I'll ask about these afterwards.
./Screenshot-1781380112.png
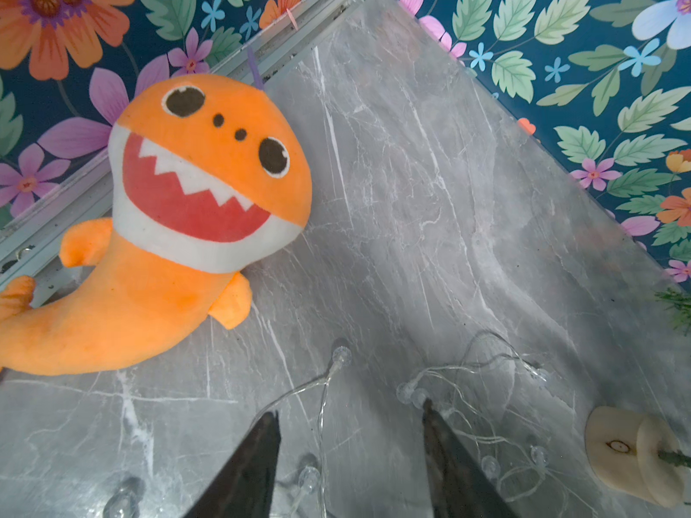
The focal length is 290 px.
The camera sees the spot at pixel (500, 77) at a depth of 0.434 m.
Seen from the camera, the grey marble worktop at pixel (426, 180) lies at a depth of 0.342 m.
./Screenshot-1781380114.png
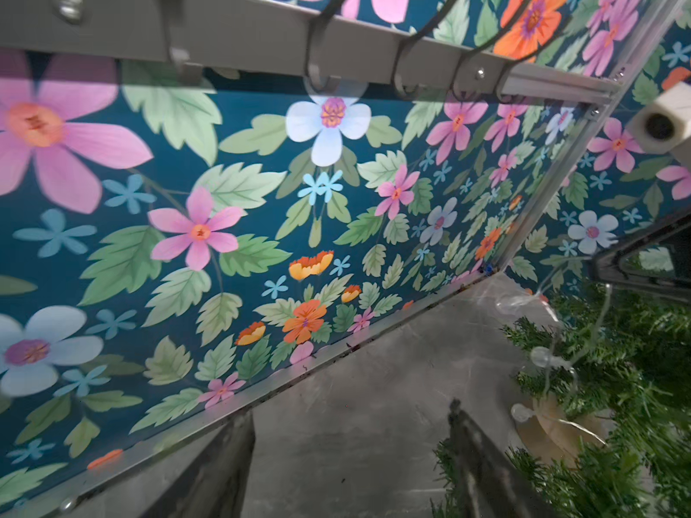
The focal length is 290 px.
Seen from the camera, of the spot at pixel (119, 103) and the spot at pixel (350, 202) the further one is the spot at pixel (350, 202).
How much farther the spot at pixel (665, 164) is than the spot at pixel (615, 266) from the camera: 0.335 m.
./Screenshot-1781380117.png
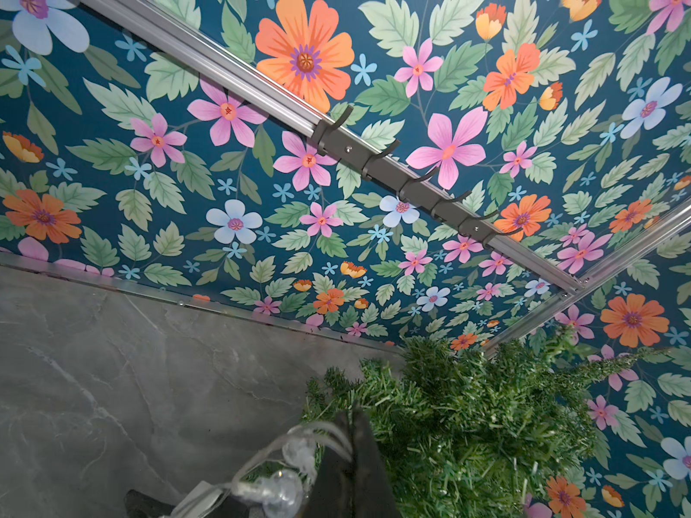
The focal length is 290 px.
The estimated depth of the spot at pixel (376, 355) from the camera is 0.760 m.
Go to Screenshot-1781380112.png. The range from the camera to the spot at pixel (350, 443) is 0.240 m.
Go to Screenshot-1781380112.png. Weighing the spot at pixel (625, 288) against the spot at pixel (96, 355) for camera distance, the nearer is the spot at pixel (96, 355).
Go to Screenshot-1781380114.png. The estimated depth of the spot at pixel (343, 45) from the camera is 0.186 m.
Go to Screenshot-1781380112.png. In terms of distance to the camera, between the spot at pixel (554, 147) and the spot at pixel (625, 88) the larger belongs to the spot at pixel (554, 147).
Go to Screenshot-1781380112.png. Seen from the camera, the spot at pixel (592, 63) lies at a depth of 0.369 m.
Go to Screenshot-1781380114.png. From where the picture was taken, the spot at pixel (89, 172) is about 0.188 m away.
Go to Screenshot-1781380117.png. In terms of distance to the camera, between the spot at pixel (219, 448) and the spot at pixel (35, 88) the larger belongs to the spot at pixel (219, 448).
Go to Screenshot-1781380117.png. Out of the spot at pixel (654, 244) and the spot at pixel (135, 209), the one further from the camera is the spot at pixel (654, 244).
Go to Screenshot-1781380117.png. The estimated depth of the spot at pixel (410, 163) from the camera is 0.481 m.
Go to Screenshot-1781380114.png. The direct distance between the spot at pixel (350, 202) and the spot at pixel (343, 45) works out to 0.169 m.
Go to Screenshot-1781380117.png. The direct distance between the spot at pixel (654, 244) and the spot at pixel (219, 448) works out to 1.012 m.
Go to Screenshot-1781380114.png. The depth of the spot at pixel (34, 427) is 0.269 m.
